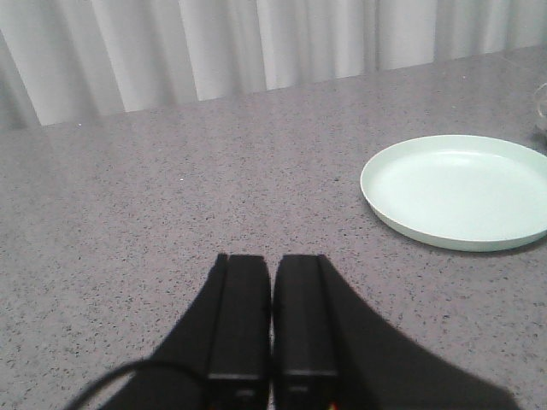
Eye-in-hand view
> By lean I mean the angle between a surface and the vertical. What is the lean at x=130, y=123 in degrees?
90
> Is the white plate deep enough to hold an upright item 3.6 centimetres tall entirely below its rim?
Nope.
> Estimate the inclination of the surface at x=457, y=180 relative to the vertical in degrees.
89
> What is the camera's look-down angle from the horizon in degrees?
34
